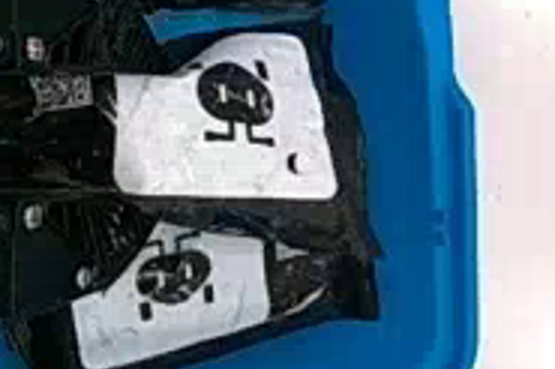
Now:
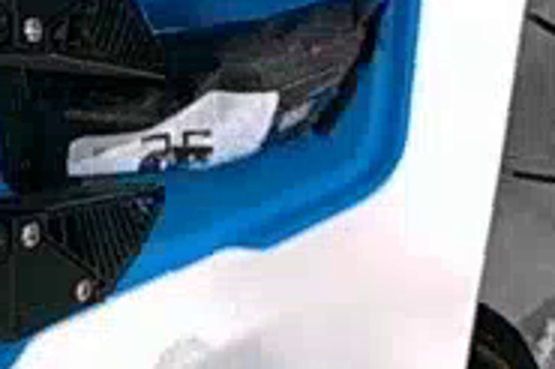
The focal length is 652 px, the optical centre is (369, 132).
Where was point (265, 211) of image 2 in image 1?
out of view
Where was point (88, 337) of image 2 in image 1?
out of view
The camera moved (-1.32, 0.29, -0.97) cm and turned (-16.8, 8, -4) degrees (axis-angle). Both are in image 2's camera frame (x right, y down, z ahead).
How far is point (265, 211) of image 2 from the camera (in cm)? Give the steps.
Same point in image 1: out of view, so can't triangulate
Depth by eye ≈ 24.7 cm
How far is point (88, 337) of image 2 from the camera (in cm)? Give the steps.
Same point in image 1: out of view, so can't triangulate
Depth by eye ≈ 29.9 cm
